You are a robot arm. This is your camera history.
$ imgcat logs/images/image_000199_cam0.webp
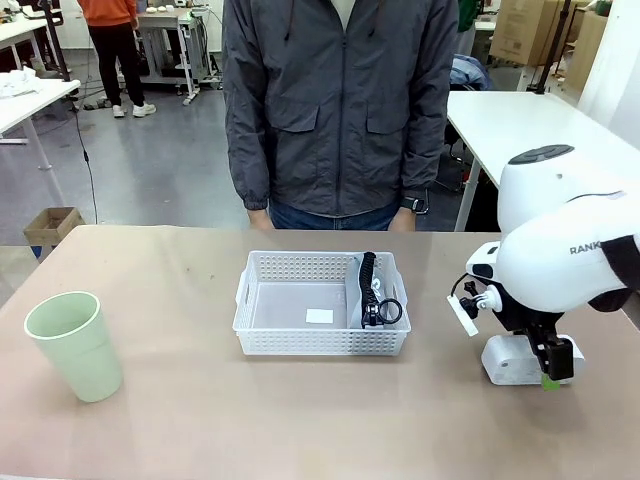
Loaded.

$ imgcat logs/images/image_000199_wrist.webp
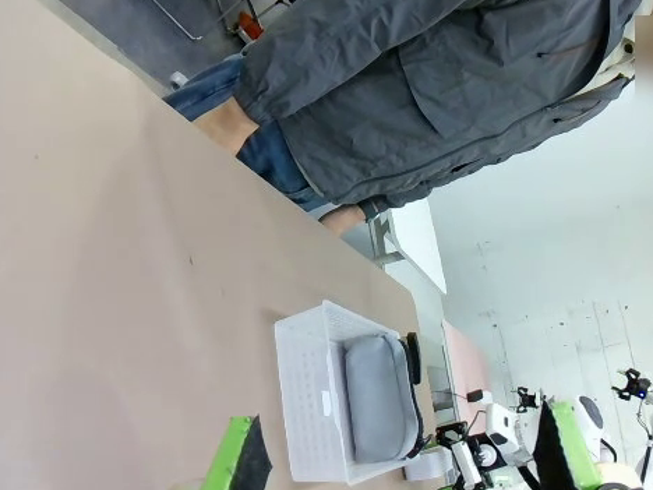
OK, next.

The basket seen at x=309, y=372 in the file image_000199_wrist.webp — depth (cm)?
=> 56.4 centimeters
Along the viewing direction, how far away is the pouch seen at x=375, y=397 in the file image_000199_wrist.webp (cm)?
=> 69.0 centimeters
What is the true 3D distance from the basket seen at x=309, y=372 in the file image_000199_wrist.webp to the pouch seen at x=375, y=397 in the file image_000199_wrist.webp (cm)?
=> 17.0 centimeters
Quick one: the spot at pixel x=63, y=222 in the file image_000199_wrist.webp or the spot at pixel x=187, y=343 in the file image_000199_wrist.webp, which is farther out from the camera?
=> the spot at pixel x=187, y=343 in the file image_000199_wrist.webp
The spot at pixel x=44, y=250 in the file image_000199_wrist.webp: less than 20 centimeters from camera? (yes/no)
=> no
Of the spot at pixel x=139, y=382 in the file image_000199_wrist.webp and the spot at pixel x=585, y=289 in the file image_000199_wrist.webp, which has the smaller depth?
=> the spot at pixel x=139, y=382 in the file image_000199_wrist.webp
